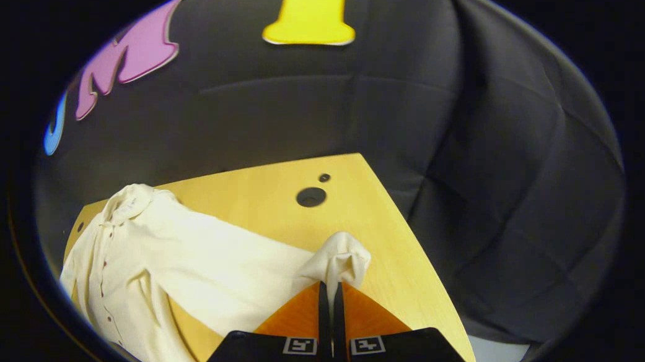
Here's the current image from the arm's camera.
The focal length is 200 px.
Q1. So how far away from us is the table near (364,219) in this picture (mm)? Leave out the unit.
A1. 302

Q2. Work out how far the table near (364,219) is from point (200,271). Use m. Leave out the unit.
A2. 0.257

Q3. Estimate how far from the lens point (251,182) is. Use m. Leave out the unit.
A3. 0.398

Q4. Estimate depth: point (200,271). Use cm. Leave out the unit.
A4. 19.3

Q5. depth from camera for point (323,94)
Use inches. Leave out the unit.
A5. 12.9

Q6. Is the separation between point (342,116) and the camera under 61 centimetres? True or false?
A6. True.

